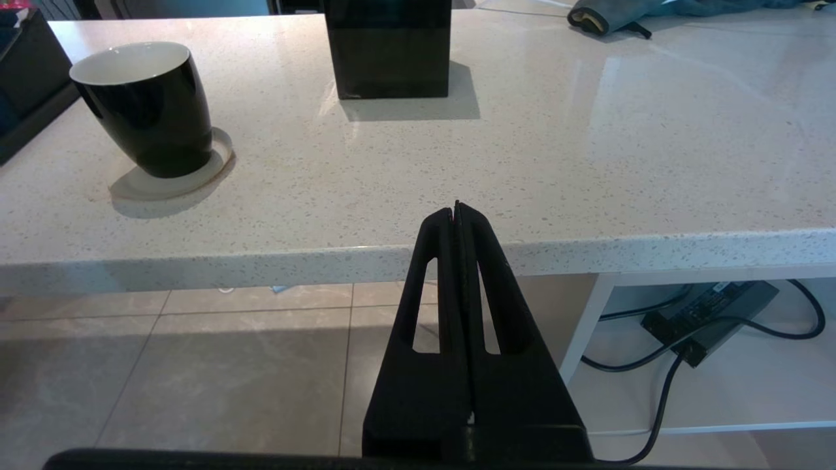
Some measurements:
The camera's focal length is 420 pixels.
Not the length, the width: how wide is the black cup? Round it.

0.08 m

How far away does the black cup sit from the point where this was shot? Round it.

0.32 m

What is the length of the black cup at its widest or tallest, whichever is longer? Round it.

0.12 m

